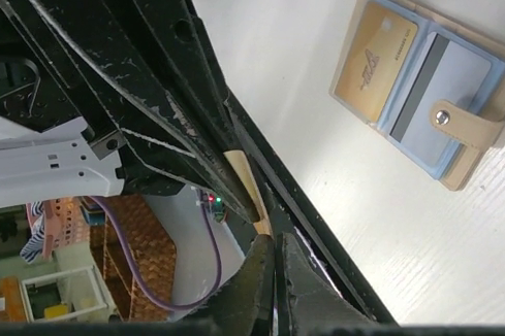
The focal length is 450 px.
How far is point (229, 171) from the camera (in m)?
0.180
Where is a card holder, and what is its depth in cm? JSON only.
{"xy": [472, 128], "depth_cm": 29.1}
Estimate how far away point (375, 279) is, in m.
0.415
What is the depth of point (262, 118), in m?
0.523
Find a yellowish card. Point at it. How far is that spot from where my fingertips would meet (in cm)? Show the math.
Where the fingertips would meet: pixel (274, 241), depth ≈ 15.0 cm
Yellowish card: pixel (386, 30), depth ≈ 35.1 cm
Ahead = object depth - fingertip depth = 35.1 - 15.0 = 20.1 cm
Right of the fingertips ≈ 8.6 cm
Down from the fingertips ≈ -14.4 cm
Distance = sqrt(ahead^2 + right^2 + down^2) = sqrt(20.1^2 + 8.6^2 + (-14.4)^2) = 26.2 cm
